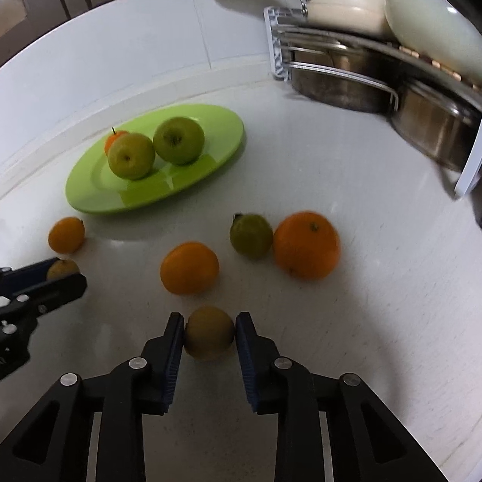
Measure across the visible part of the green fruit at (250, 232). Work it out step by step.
Physical size ≈ 2.8 cm
Opposite edges: (248, 258), (253, 213)
Size in pixels = sqrt((253 - 248)^2 + (258 - 213)^2) = 45 px
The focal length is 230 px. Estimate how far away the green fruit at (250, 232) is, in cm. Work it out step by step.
Distance = focal length * physical size / size in pixels = 230 * 2.8 / 45 = 14.3 cm
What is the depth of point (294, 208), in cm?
17.1
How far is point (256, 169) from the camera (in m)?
0.205
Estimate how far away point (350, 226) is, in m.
0.151
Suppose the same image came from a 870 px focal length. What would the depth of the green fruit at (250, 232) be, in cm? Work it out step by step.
Distance = focal length * physical size / size in pixels = 870 * 2.8 / 45 = 54.1 cm
